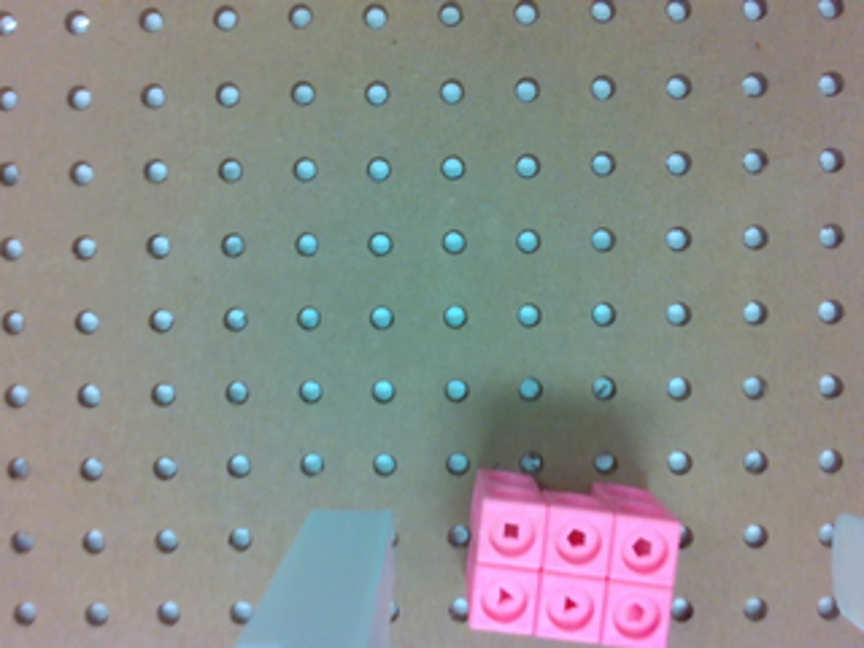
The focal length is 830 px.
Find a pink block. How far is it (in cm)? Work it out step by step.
Location: (571, 603)
Edge pixels: (538, 604), (602, 612)
Apparent size = sqrt((602 - 538)^2 + (612 - 604)^2) = 64 px
True size ≈ 1.9 cm
Distance = focal length * true size / apparent size = 830 * 1.9 / 64 = 24.6 cm
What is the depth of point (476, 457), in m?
0.285
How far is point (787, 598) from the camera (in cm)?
28.6
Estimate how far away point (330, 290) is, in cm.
28.4
